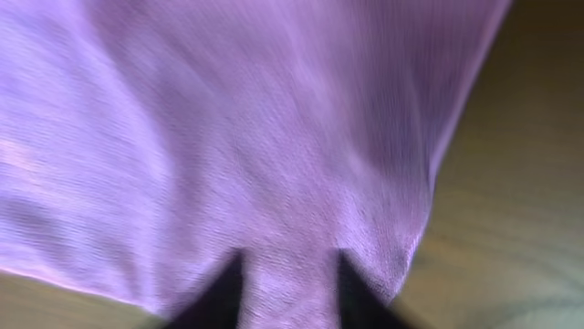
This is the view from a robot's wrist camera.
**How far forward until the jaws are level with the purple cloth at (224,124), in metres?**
0.058m

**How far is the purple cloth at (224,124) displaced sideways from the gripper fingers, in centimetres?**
Left: 3.0cm

